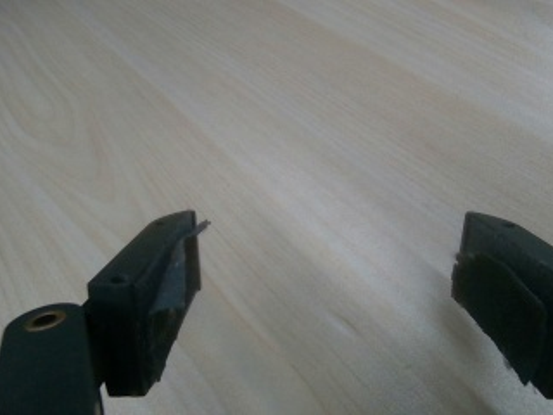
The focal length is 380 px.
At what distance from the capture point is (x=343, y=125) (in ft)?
0.504

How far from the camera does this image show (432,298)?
11.5 centimetres

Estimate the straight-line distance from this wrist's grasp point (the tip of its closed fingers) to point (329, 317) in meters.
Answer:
0.030

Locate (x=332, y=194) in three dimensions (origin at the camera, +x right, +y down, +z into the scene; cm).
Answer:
(2.1, -0.5, 13.9)

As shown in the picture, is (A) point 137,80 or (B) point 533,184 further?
(A) point 137,80

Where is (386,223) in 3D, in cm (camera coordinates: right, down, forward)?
(3.8, 0.6, 13.0)

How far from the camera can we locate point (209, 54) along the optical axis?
19.2 centimetres

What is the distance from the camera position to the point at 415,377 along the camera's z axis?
4.18 inches

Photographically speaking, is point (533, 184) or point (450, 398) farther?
point (533, 184)

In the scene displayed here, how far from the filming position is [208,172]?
0.513 ft

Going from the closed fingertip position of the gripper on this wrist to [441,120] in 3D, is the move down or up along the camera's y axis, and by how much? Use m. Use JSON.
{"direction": "up", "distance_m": 0.041}

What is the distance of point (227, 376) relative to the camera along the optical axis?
117 mm

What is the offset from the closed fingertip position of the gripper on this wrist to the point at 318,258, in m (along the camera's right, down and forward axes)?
(0.001, 0.011, 0.017)

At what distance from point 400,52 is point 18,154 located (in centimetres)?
18.6

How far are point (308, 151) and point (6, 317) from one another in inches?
5.12

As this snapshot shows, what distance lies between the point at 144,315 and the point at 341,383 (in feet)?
0.225

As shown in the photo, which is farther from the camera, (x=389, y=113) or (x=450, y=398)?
(x=389, y=113)

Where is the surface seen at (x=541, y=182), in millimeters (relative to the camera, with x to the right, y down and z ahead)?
(92, -9, 125)

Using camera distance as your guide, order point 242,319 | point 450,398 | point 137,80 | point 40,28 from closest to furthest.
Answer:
point 450,398 → point 242,319 → point 137,80 → point 40,28

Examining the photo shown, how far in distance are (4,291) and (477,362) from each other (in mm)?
169

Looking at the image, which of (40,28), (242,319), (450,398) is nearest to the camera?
(450,398)

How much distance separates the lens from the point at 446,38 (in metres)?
0.164

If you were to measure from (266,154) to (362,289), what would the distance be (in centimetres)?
6.7

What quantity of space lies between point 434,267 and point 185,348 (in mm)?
85

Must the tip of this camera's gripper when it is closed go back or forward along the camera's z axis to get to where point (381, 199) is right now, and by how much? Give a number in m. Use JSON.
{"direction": "forward", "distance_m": 0.023}

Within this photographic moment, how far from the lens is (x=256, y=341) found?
12.0 cm

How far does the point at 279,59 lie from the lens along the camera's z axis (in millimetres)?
180
